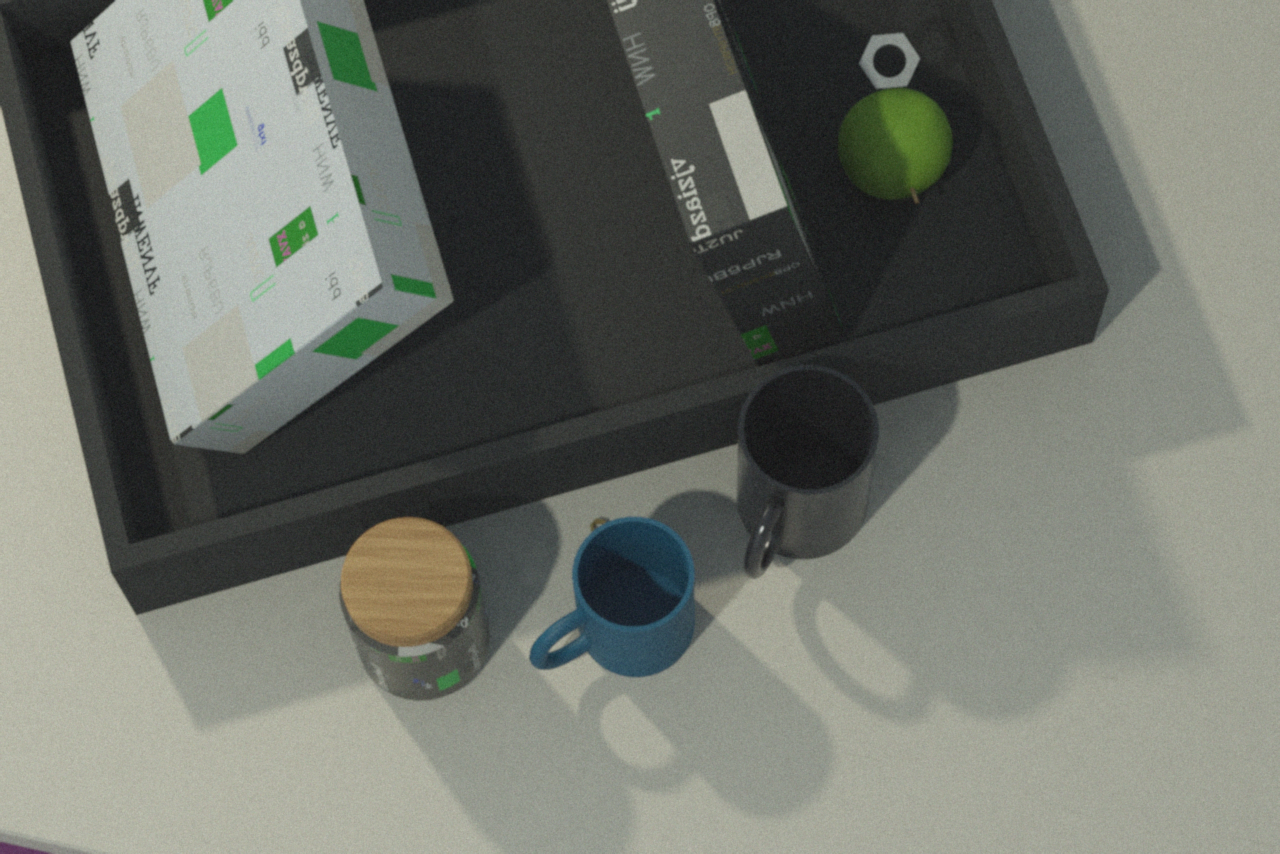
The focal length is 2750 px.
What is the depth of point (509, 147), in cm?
173.9
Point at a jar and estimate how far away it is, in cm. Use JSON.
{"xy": [414, 609], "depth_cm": 150.8}
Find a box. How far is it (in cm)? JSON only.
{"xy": [257, 203], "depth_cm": 159.3}
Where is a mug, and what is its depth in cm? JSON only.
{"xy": [804, 450], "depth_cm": 165.3}
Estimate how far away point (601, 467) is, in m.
1.630
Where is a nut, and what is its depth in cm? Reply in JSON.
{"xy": [889, 41], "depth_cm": 167.5}
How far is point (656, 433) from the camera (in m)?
1.607
